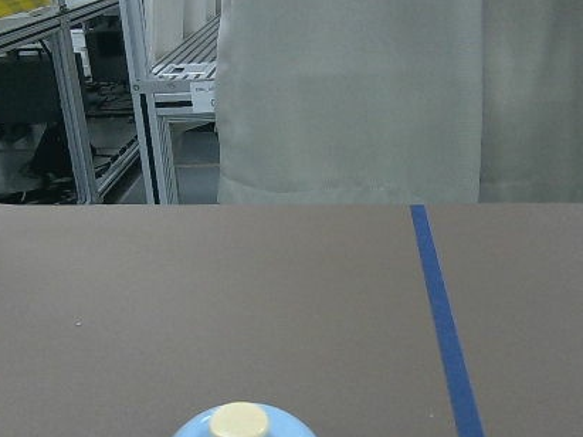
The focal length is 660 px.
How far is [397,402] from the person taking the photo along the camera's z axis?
0.30 m

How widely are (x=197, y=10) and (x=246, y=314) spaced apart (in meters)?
1.28

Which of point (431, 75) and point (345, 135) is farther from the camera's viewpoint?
point (345, 135)

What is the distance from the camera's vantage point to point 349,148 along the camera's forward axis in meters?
1.07

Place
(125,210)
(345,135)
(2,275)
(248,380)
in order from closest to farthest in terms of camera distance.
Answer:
(248,380), (2,275), (125,210), (345,135)

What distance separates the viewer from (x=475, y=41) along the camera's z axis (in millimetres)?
918

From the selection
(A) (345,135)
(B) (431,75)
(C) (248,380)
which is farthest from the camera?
(A) (345,135)

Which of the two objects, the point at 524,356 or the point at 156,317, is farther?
the point at 156,317

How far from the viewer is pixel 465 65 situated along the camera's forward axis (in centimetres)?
93.4

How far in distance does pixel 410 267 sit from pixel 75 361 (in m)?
0.20

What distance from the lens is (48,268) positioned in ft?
1.39

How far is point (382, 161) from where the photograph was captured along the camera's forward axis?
1.06 metres

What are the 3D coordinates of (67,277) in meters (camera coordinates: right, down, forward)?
(-0.144, 0.038, 0.414)

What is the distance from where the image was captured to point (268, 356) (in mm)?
332

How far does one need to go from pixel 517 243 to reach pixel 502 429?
17.4 centimetres

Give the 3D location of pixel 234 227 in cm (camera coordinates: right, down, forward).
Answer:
(-4.0, 0.7, 46.7)

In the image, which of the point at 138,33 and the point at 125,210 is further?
the point at 138,33

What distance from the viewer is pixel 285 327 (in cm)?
35.5

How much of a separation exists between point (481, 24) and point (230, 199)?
0.47 m

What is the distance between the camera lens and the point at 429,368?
1.047 ft

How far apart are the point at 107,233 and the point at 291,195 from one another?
0.64m

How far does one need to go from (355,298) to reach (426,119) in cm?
67.3

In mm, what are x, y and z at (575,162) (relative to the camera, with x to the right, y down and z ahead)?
(428, -85, 1041)
